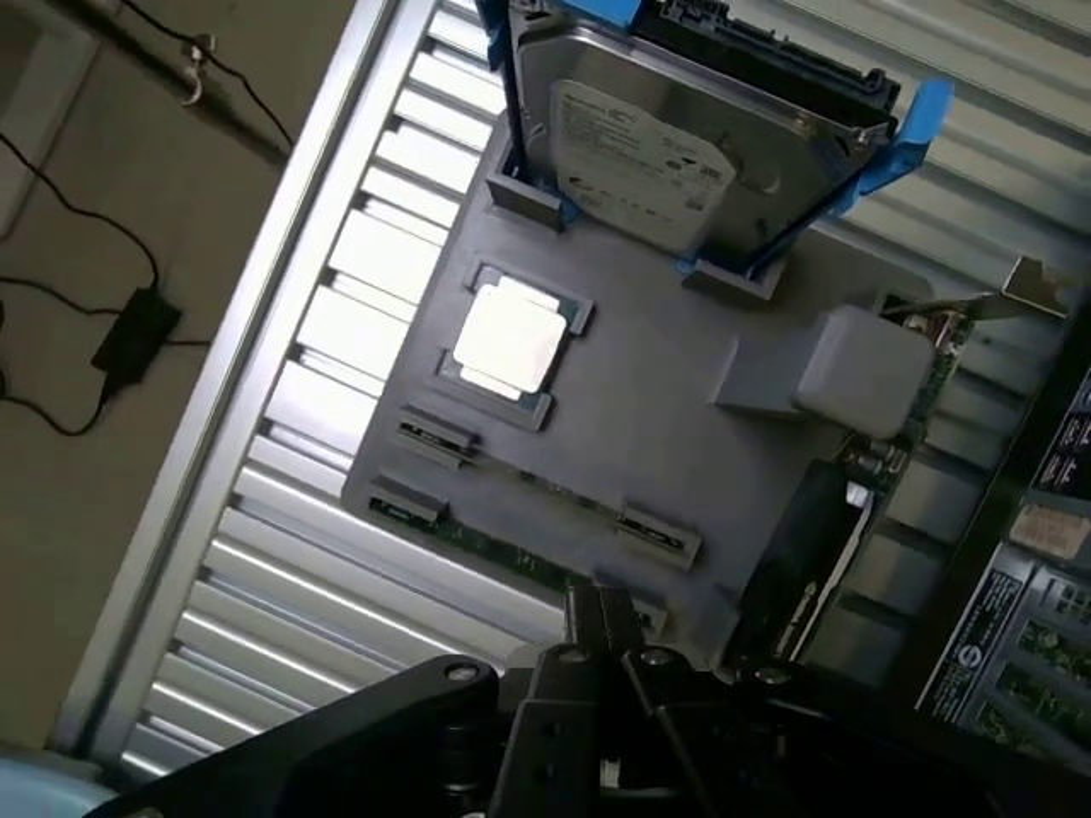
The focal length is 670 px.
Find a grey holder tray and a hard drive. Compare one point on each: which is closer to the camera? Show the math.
Grey holder tray: pixel (682, 426), depth ≈ 31.0 cm
Hard drive: pixel (682, 138), depth ≈ 19.2 cm
Depths: 19.2 < 31.0
Closer to the camera: hard drive
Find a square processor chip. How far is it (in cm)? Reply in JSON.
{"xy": [507, 336], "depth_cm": 29.8}
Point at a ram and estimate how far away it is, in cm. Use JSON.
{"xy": [510, 549], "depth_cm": 31.3}
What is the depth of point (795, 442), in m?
0.31
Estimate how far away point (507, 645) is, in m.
0.33
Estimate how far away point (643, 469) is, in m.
0.31
